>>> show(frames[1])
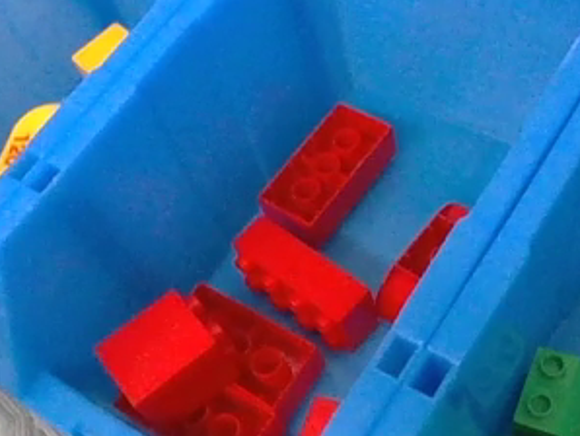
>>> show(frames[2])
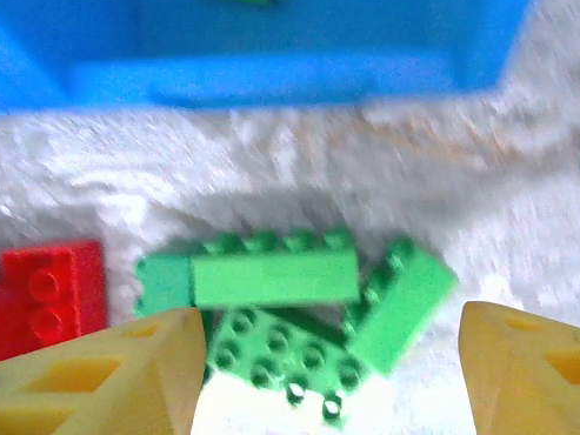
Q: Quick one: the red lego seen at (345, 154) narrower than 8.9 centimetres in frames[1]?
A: Yes
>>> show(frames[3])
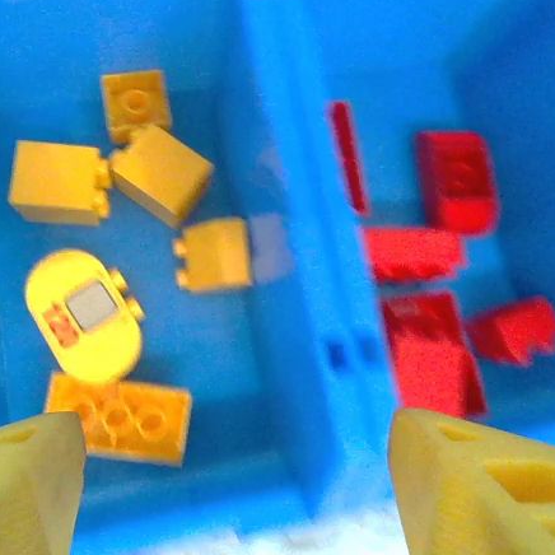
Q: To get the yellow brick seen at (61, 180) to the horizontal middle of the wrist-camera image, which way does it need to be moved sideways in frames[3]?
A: right
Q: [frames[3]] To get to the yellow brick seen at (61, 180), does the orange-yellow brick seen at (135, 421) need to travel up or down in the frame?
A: up
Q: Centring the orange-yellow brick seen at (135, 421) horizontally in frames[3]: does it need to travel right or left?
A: right
